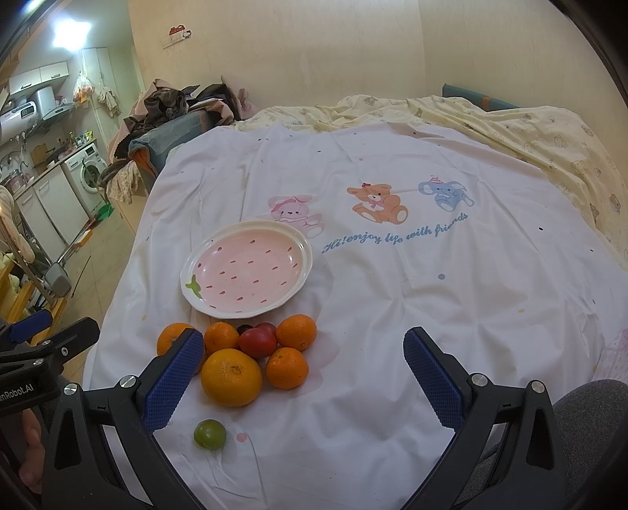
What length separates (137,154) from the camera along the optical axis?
1.543 ft

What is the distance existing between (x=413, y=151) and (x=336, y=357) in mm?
616

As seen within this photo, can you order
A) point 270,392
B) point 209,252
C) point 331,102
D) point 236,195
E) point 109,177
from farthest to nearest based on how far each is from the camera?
point 331,102 → point 109,177 → point 236,195 → point 209,252 → point 270,392

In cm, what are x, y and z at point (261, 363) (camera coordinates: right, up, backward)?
(-4.5, -10.9, -24.0)

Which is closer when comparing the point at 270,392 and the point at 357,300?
the point at 270,392

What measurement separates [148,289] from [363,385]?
0.327 metres

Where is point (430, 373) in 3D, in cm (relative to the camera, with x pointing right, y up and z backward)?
(5.0, -4.5, -8.0)

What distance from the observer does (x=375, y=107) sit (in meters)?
0.985

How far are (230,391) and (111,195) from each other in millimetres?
923

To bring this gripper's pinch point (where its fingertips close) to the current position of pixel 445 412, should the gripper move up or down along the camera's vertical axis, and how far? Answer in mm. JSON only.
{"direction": "down", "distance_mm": 18}

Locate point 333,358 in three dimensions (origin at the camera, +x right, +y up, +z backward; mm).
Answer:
(31, -103, -241)

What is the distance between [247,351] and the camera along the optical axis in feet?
0.770

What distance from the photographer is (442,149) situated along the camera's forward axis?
0.610 m

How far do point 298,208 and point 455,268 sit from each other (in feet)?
0.983

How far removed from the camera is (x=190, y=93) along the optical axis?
1102 mm

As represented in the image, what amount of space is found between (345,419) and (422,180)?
0.490m

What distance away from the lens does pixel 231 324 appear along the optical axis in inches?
11.35

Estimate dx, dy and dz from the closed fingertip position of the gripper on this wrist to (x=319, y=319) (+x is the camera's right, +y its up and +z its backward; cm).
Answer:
(1.7, -3.3, -15.5)

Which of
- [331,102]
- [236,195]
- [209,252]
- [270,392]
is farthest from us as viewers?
[331,102]

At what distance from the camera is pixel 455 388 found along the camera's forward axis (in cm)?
6.2

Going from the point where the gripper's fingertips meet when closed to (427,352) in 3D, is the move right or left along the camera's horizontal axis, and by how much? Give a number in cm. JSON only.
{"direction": "right", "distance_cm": 4.9}

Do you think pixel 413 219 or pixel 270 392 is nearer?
pixel 270 392

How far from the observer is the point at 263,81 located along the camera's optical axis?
4.164 ft

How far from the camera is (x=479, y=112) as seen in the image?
2.314ft

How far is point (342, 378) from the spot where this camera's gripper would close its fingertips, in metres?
0.121

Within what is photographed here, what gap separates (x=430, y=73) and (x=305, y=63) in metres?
0.913

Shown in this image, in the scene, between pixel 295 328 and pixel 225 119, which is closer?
pixel 295 328
